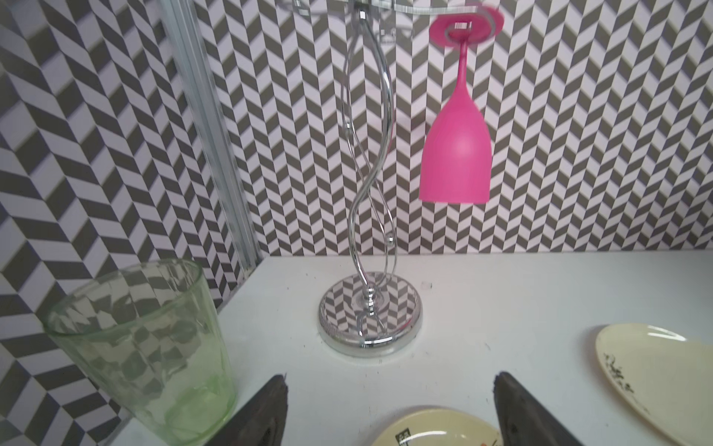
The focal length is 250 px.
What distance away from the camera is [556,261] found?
1.558 feet

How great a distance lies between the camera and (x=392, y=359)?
0.30 metres

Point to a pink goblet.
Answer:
(455, 154)

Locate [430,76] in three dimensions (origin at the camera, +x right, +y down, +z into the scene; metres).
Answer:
(0.083, -0.242, 0.395)

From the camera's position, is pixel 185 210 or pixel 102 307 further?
pixel 185 210

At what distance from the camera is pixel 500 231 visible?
1.662 ft

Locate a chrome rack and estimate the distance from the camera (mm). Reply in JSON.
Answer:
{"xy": [370, 308], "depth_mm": 351}

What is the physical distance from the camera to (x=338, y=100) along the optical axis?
0.41m

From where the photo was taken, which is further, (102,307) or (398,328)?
(398,328)

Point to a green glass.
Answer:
(143, 347)

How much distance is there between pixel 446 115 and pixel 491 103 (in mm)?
184

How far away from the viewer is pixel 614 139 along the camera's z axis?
428 mm

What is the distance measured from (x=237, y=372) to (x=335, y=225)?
11.27 inches

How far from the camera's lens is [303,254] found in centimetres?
53.3

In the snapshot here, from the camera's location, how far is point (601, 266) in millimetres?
457

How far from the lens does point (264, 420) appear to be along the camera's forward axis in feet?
0.24

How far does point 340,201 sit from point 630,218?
56.6cm

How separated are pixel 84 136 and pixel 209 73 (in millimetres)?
191

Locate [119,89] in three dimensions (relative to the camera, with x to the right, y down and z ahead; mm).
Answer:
(-289, -158, 278)

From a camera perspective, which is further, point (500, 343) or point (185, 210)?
point (185, 210)
